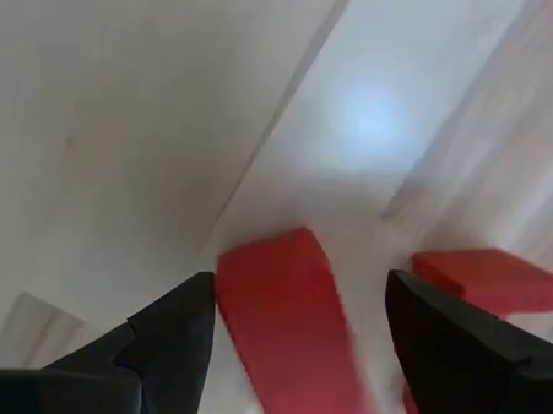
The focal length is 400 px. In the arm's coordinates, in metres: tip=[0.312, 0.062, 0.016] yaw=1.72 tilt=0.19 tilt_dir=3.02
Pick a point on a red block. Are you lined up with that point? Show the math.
Red block: at (278, 301)
Going straight down, the gripper lands at: (299, 289)
Gap right in the image ≈ -0.007 m
Gap up in the image ≈ -0.001 m
Image right, in the arm's axes = (cos(yaw), sin(yaw)) = (cos(1.72), sin(1.72)) = (-0.149, 0.989)
Image up, in the arm's axes = (-sin(yaw), cos(yaw)) = (-0.989, -0.149)
Move = gap right × image right + gap up × image up = -0.007 × (-0.149, 0.989) + (-0.001) × (-0.989, -0.149) = (0.002, -0.007) m
Target = tip + move = (0.312, 0.062) + (0.002, -0.007) = (0.314, 0.055) m
Distance to move = √(0.002² + (-0.007)²) = 0.007 m
Lined up (within 0.02 m)? 0.007 < 0.02, so yes
